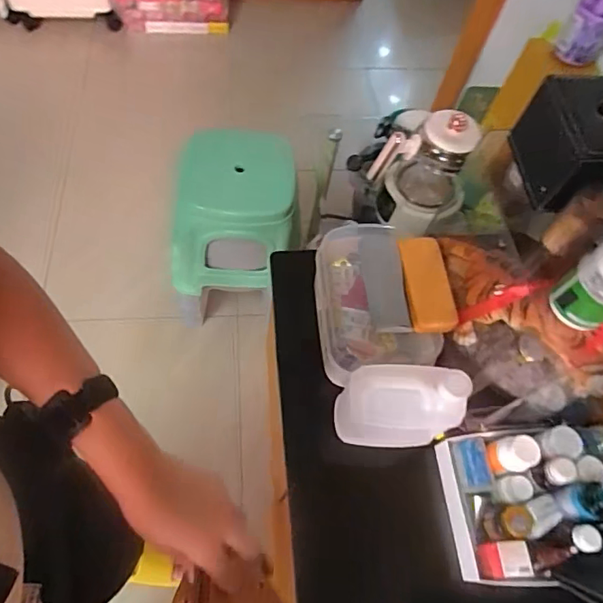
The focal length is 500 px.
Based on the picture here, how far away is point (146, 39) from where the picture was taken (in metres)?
1.927

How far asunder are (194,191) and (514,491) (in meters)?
0.820

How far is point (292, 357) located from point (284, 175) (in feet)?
1.307

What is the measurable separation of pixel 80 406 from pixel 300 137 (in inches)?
44.44

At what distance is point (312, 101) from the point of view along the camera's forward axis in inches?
70.78

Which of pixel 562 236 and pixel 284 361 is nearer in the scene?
pixel 562 236

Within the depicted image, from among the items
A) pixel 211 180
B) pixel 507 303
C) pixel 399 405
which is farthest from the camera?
pixel 211 180

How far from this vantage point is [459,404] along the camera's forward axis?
2.217 ft

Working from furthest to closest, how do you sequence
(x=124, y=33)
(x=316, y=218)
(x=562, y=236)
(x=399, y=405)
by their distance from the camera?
(x=124, y=33), (x=316, y=218), (x=399, y=405), (x=562, y=236)

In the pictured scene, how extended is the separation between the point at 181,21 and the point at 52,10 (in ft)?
1.552

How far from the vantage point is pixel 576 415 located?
0.819m

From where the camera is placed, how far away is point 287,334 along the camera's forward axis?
1080mm

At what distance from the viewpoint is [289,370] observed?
3.640 feet

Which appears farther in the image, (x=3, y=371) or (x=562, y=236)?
(x=562, y=236)

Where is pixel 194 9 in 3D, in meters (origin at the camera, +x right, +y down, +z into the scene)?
(-0.431, -1.162, 1.891)

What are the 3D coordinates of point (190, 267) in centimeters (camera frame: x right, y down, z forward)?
(-27.5, -9.0, 119.8)

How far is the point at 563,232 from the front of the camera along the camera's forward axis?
58.7 centimetres

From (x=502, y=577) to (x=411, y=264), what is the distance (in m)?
0.452

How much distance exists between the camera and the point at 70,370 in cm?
41.6

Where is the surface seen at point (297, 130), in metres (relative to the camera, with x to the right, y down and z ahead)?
(-0.016, -0.477, 1.344)

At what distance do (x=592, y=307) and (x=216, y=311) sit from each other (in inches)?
43.12

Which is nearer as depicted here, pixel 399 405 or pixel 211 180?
pixel 399 405

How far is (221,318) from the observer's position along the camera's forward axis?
4.843 ft
